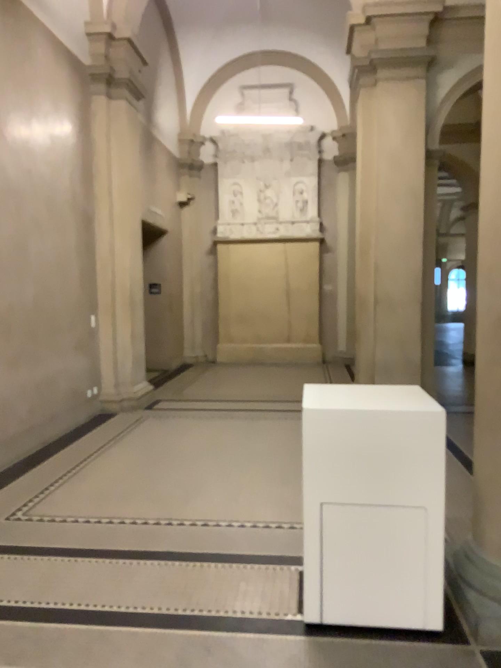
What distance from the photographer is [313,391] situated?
2613 mm

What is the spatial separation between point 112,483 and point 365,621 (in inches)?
96.0

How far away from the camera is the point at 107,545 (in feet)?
10.6

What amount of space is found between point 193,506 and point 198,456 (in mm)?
1108

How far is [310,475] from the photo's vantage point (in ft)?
7.86

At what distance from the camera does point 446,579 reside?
8.51ft

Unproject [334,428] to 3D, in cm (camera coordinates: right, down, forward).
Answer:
(35, 41, 237)

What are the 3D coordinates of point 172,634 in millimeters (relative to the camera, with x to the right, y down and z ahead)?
(-351, 1335, 2438)

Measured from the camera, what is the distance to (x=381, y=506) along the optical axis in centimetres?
238

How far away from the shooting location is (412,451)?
235cm

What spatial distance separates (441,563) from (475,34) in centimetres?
245

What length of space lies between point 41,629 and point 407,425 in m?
1.84

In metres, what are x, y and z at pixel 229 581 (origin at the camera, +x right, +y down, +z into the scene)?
(-0.11, 1.28, 2.83)

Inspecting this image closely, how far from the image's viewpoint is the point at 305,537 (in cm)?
242

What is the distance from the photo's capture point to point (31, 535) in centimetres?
340

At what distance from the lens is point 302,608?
2570 millimetres
